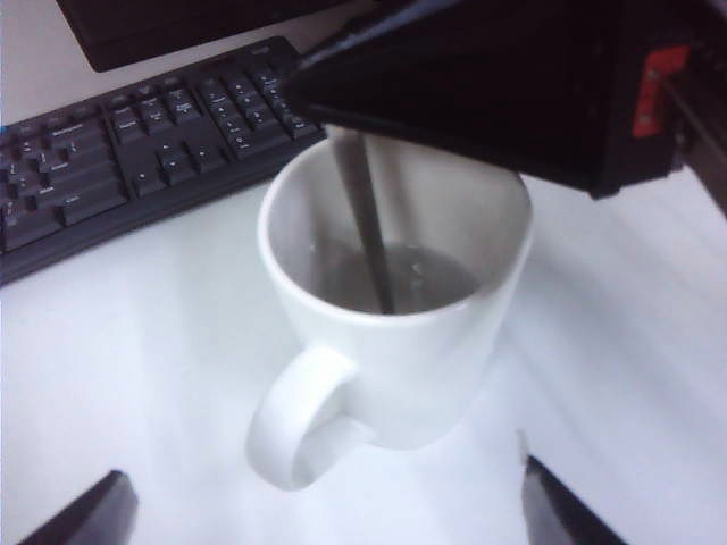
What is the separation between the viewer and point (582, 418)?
23.9 centimetres

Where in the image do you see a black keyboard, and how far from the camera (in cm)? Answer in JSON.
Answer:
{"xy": [125, 172], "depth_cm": 32.5}

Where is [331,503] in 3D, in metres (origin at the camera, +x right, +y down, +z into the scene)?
(-0.018, 0.099, 0.224)

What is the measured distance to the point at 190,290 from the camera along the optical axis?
298 millimetres

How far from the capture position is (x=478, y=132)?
0.13 m

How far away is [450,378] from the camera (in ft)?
0.57

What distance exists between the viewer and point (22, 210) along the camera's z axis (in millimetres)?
308

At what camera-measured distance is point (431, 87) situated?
5.24 inches

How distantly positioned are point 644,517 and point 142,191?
1.016ft

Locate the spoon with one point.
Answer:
[369,232]

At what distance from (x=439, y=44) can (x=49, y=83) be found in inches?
16.97

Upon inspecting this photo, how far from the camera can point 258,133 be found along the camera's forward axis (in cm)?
33.7

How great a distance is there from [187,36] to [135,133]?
83mm

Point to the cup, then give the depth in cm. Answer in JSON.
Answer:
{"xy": [392, 330], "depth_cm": 13.7}

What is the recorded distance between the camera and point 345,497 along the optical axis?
0.23 metres

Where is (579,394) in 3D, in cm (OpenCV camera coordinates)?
(9.8, 5.7, 24.6)

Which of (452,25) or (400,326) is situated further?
(400,326)

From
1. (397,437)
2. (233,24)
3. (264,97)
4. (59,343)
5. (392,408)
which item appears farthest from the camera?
(264,97)

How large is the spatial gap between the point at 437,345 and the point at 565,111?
7.0cm

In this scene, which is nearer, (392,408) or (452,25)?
(452,25)
